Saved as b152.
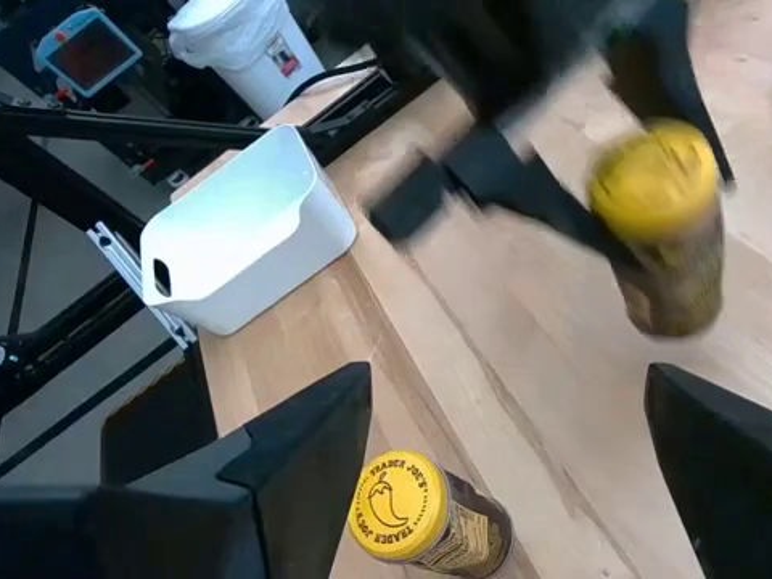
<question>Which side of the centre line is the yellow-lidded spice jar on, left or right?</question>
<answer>right</answer>
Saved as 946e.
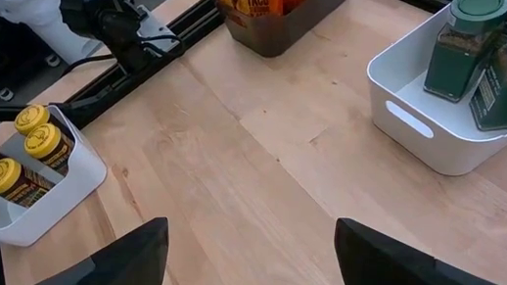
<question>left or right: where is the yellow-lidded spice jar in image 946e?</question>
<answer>left</answer>
